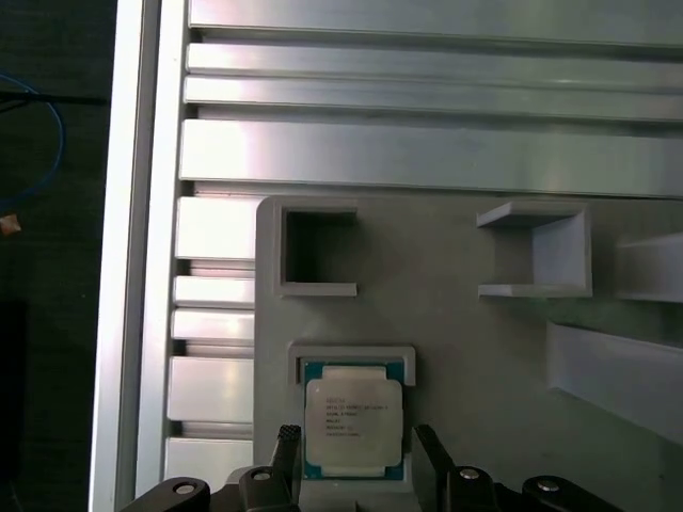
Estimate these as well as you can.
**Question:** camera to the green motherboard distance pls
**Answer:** No green motherboard visible

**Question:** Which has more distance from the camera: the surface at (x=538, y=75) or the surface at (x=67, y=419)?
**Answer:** The surface at (x=67, y=419)

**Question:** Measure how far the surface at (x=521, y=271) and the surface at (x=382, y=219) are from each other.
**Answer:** 7.2 cm

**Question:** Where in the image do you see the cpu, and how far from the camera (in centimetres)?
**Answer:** (x=353, y=422), 18.5 cm

